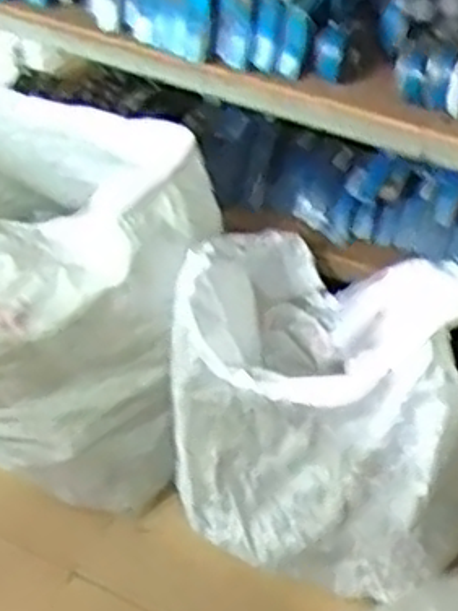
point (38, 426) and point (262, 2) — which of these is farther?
point (38, 426)

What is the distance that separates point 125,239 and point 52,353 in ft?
0.832

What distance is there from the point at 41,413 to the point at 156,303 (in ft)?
0.979

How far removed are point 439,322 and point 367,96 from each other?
0.387 m

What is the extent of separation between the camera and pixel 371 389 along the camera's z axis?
1320 millimetres

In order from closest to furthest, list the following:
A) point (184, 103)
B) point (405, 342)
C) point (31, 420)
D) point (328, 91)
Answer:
point (405, 342) < point (328, 91) < point (31, 420) < point (184, 103)

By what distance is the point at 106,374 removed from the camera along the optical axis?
1622 millimetres

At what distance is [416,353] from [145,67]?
65.8 cm

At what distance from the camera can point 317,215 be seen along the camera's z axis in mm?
1585

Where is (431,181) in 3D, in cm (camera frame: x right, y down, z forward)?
(32.8, -19.9, 158.2)

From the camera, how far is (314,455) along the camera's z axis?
5.289 ft

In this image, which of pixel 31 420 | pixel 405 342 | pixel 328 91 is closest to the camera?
pixel 405 342

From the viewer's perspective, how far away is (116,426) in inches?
66.36

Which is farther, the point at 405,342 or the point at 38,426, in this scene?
the point at 38,426

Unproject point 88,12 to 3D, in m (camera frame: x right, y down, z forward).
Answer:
(-0.212, -0.439, 1.523)

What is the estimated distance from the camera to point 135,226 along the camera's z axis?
4.726 feet

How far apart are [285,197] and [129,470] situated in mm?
570

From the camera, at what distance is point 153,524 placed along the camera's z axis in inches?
68.30

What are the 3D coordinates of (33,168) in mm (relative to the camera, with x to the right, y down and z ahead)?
(-340, -235, 1720)

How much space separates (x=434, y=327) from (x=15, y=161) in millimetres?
848

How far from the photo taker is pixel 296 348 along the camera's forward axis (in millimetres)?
1673

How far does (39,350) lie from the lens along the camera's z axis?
156.5 cm

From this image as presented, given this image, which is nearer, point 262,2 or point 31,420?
point 262,2
